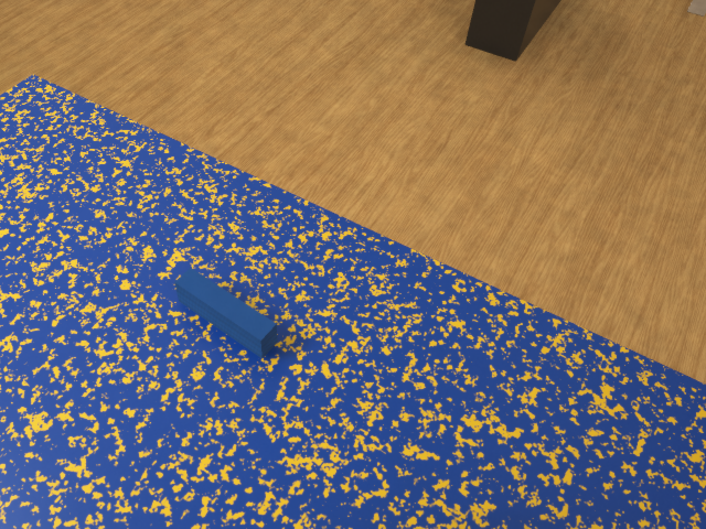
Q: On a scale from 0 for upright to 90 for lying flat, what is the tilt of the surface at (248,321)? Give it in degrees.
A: 90
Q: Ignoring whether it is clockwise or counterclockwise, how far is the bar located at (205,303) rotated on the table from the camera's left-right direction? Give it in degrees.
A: 34
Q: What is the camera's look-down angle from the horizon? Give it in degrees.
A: 51
